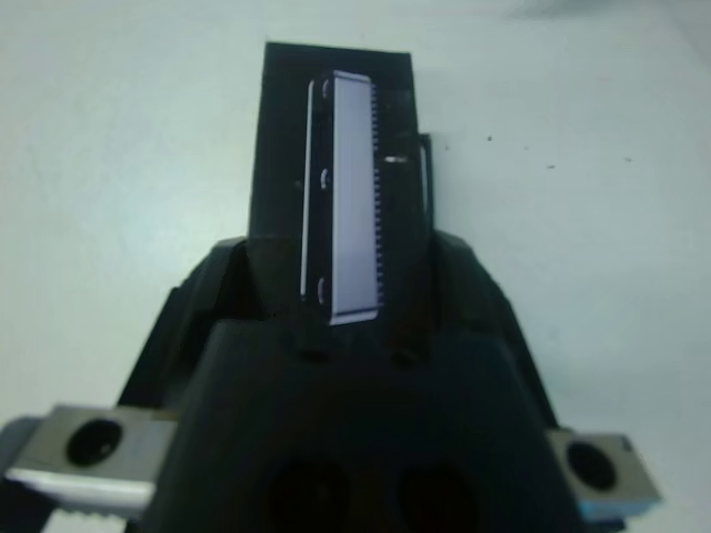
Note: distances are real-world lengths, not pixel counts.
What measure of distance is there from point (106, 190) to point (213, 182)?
6.0 cm

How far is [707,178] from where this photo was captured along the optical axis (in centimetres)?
14.8

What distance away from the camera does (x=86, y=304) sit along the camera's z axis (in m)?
0.17

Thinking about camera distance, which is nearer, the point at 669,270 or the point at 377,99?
the point at 377,99

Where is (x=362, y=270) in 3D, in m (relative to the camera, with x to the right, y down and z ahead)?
(0.008, 0.001, 0.094)

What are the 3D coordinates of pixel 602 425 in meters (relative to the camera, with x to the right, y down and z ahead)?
(0.117, 0.069, 0.142)

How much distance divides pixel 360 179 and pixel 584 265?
0.394 ft

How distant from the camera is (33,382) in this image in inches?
6.57

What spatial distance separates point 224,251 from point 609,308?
16.6cm

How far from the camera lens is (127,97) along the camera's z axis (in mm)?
182

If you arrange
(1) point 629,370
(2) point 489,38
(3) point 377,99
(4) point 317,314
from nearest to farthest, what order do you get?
(4) point 317,314, (3) point 377,99, (1) point 629,370, (2) point 489,38

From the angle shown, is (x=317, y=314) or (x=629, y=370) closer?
(x=317, y=314)

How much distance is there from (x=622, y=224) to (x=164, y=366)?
19.2 cm

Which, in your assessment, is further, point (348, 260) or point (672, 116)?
point (672, 116)

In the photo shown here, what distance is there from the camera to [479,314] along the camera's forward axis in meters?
0.07

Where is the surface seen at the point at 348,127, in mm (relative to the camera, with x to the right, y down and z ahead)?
(4, -46, 106)

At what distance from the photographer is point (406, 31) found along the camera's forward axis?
0.17 metres

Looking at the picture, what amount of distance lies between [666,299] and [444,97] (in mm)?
139

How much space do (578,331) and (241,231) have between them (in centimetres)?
16.5

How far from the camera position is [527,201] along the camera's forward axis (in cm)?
15.6

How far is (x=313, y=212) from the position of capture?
9.9cm

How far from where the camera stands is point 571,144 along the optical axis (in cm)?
15.7

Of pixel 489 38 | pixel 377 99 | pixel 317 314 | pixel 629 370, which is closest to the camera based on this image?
pixel 317 314
